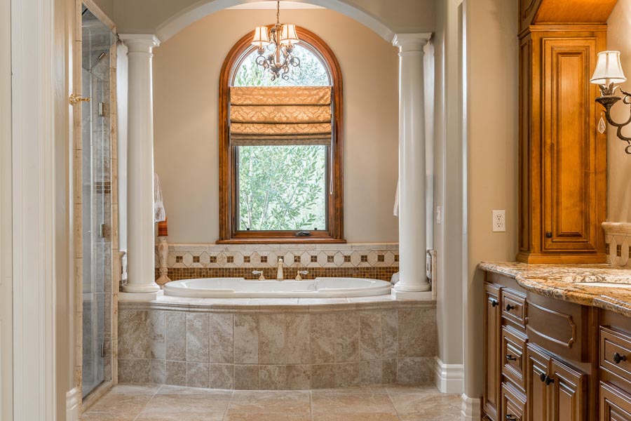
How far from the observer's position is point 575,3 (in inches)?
120

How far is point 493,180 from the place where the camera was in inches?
131

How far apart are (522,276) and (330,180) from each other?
11.1 feet

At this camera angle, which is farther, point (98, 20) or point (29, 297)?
point (98, 20)

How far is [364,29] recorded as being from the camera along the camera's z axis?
581 cm

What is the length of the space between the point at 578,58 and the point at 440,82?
127cm

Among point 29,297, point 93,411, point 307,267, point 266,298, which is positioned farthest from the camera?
point 307,267

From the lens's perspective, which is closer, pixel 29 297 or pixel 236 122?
pixel 29 297

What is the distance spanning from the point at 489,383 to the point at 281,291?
7.54 feet

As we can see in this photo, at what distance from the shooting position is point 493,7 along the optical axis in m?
3.35

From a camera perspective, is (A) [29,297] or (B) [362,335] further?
(B) [362,335]

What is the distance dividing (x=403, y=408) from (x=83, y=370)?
199 cm

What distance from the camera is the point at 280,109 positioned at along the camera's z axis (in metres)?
5.79

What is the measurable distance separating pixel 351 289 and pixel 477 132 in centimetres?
169

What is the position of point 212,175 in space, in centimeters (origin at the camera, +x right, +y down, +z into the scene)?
(-93, -32, 579)

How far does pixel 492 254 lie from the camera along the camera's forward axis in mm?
3344

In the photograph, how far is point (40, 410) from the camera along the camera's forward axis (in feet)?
5.72

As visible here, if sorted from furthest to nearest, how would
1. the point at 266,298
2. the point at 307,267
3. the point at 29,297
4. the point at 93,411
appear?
the point at 307,267, the point at 266,298, the point at 93,411, the point at 29,297

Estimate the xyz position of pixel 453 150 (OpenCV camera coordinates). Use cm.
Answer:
(90, -39, 417)

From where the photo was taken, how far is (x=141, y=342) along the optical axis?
4.45m

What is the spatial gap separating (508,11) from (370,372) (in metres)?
2.48

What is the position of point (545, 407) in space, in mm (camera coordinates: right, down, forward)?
(889, 759, 2475)

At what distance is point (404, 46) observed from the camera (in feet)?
15.0
